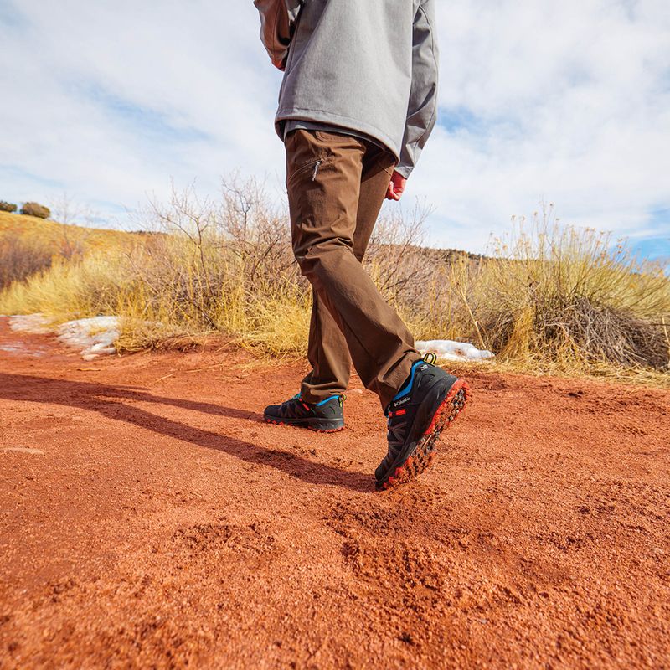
Can you estimate how wide the pant leg at column 337, row 259 actually is? Reply in plain English.
Answer: I'd estimate 0.26 meters.
What is the direct line distance between the red outsole at column 429, row 438 and the pant leg at column 337, row 259? Reply in plain English.
Answer: Roughly 0.48 meters.
Give me the depth of the pant leg at column 337, row 259. Reply in plain English.
Answer: It's about 1.52 meters away.
